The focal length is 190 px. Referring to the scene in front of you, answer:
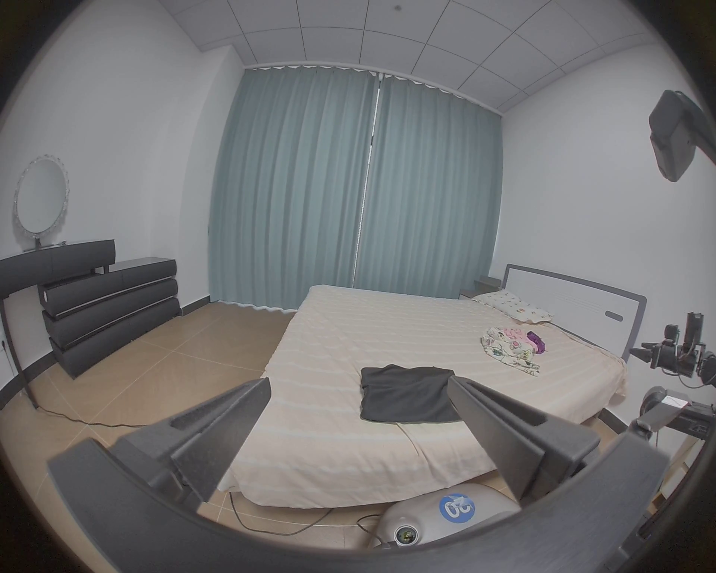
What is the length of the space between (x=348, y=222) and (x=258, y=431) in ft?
6.126

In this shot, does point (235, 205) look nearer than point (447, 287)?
Yes

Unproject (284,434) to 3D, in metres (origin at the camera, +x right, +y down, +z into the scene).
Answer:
(-0.149, 0.308, 0.332)

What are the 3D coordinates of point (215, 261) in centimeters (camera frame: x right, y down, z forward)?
(-159.1, -28.2, 190.5)

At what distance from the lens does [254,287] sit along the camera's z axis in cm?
202.1

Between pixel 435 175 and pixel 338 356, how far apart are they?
2.087 meters

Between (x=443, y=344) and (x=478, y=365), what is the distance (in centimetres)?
18.8

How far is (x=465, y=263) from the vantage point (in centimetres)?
210.7

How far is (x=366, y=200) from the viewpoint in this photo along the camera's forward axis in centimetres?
187.2

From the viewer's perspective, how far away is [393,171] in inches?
71.35

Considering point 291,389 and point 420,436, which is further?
point 291,389

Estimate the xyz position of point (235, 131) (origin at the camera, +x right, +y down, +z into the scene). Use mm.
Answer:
(-1332, -1718, 1567)

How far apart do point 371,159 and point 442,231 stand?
1.080 m

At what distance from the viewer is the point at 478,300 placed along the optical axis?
1.774 meters

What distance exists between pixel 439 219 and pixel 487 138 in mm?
1335

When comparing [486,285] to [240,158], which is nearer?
[240,158]

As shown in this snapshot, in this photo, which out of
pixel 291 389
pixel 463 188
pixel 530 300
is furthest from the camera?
pixel 463 188

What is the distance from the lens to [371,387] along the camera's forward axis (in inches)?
18.41

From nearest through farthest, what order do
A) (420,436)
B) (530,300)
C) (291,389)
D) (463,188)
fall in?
(420,436), (291,389), (530,300), (463,188)

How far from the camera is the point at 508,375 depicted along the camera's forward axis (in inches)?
23.40

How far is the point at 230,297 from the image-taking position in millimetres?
2028

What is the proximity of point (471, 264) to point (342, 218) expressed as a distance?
62.74 inches

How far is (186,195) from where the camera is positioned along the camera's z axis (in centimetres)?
133.7
